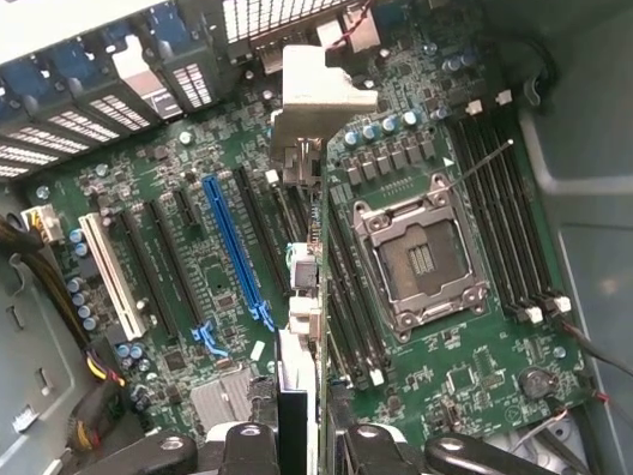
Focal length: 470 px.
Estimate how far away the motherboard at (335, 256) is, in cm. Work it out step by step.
Real span ≈ 31.1 cm
Edge pixels: (99, 340), (533, 187)
Apparent span = √((533 − 99)² + (340 − 187)²) = 460 px
Depth = focal length × real span / apparent span = 470 × 31.1 / 460 = 31.8 cm
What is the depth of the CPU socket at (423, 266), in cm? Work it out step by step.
Real span ≈ 8.3 cm
Edge pixels: (401, 202), (441, 317)
Apparent span = √((441 − 401)² + (317 − 202)²) = 122 px
Depth = focal length × real span / apparent span = 470 × 8.3 / 122 = 32.0 cm
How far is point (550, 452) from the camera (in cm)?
36.3
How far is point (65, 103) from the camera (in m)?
0.203
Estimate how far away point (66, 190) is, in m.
0.308
